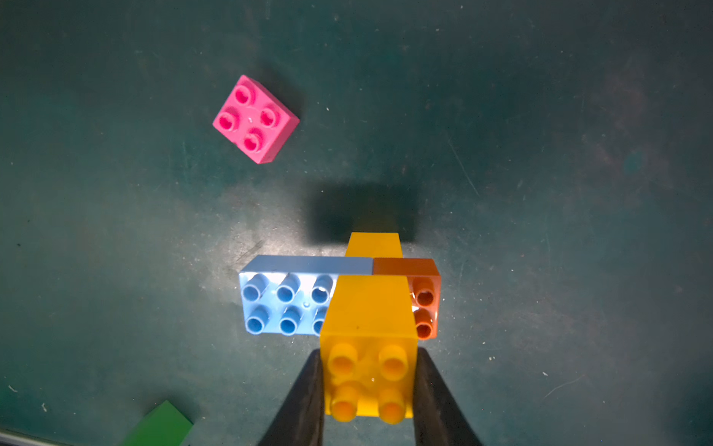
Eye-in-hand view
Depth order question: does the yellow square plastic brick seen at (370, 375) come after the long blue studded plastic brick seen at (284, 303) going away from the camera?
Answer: no
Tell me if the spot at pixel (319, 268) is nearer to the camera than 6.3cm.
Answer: no
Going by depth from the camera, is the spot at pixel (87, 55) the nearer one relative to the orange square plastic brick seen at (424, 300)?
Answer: no
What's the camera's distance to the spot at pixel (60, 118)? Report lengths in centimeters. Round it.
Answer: 16cm
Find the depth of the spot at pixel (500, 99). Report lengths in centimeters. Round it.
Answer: 14cm
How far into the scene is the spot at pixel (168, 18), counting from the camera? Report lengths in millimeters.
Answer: 142mm
